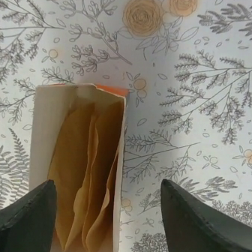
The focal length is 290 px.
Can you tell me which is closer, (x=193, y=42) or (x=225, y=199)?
(x=193, y=42)

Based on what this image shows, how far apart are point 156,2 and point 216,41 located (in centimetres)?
7.1

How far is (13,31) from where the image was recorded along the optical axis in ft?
0.986

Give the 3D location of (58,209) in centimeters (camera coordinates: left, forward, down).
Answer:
(5.2, 21.9, 6.4)

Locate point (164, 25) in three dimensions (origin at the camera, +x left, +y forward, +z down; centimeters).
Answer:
(-3.8, 30.1, -9.9)

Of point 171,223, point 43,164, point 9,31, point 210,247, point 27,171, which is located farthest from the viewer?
point 27,171

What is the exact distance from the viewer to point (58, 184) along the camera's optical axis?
22.7 cm

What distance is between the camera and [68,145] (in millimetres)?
252

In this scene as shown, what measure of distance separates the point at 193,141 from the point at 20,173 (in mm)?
195

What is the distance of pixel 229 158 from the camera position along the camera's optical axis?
0.320 metres

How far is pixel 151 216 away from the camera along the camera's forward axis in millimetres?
329

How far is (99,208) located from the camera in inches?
8.83

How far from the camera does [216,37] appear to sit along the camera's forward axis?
302 mm

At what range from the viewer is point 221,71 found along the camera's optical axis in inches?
12.08

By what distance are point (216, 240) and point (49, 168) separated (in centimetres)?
17.6

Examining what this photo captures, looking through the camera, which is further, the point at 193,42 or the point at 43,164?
the point at 193,42

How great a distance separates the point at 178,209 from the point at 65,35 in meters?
0.242
